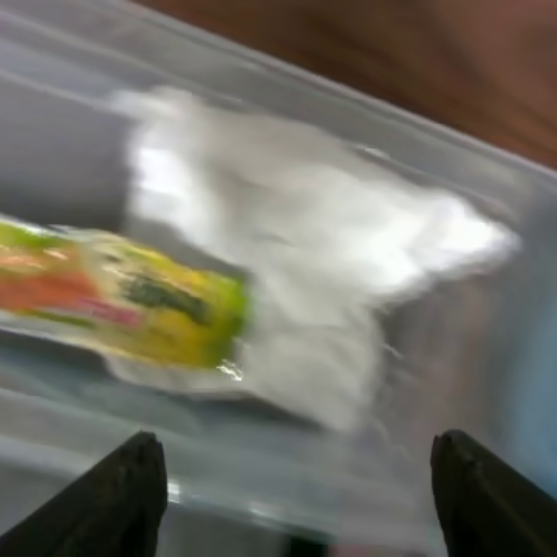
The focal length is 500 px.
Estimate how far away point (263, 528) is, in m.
0.255
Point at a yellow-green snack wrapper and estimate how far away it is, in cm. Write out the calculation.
Location: (76, 287)
Edges: (81, 346), (102, 233)
Span in the image = √((102 − 81)² + (346 − 233)²) = 115 px
Real span ≈ 4.9 cm
Distance = focal length × real span ÷ span in the image = 500 × 4.9 ÷ 115 = 21.3 cm
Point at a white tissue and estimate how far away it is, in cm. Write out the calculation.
Location: (344, 237)
Edges: (255, 395), (325, 133)
Span in the image = √((325 − 255)² + (395 − 133)²) = 271 px
Real span ≈ 12.5 cm
Distance = focal length × real span ÷ span in the image = 500 × 12.5 ÷ 271 = 23.1 cm
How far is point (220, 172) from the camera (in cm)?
21.8
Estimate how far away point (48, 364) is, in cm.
23.7
